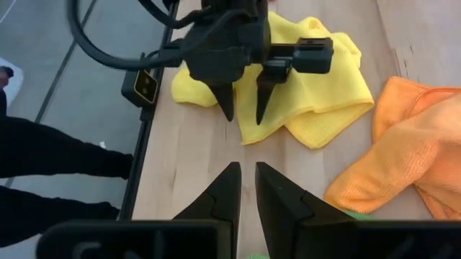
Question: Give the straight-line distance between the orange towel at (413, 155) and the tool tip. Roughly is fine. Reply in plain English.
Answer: The orange towel at (413, 155) sits 16 centimeters from the gripper's fingertips.

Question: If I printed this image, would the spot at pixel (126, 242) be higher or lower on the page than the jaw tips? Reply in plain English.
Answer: In the image, the spot at pixel (126, 242) appears lower than the jaw tips.

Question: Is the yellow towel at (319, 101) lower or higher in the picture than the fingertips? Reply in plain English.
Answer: The yellow towel at (319, 101) is higher in the picture.

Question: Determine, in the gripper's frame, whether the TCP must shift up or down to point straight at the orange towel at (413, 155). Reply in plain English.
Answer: In the gripper's own frame, the vertical direction toward the orange towel at (413, 155) is down.

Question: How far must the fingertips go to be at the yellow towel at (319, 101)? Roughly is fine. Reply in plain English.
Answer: Distance from the fingertips to the yellow towel at (319, 101): 20 centimeters.

